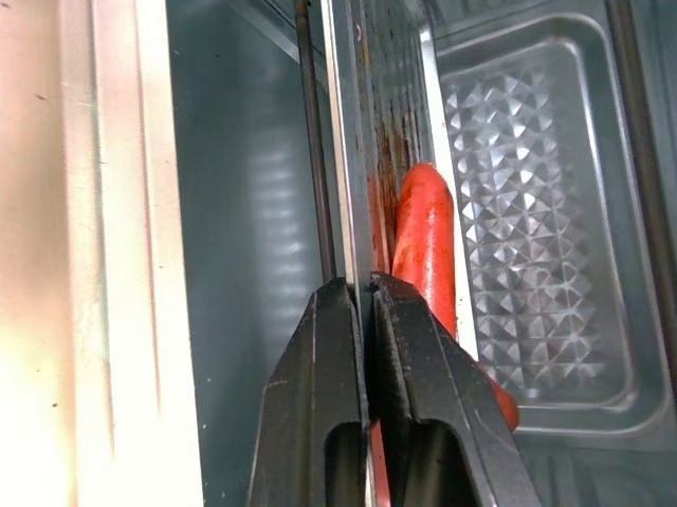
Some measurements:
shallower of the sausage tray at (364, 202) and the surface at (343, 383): the surface at (343, 383)
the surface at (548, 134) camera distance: 10 inches
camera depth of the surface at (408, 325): 3 inches
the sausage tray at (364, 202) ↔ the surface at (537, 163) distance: 7 inches
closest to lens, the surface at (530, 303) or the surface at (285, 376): the surface at (285, 376)
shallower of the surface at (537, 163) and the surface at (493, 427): the surface at (493, 427)
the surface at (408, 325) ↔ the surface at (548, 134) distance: 9 inches
